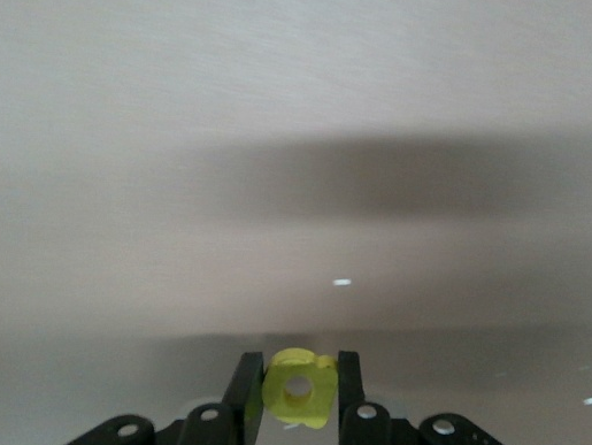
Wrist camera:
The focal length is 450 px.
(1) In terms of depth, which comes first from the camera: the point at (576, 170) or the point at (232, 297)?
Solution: Should be the point at (576, 170).
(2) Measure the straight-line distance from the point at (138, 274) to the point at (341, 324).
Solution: Roughly 3.2 inches in a straight line.
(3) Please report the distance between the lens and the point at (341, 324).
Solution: About 6.8 inches.
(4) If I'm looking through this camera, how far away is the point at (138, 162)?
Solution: Looks like 6.6 inches.
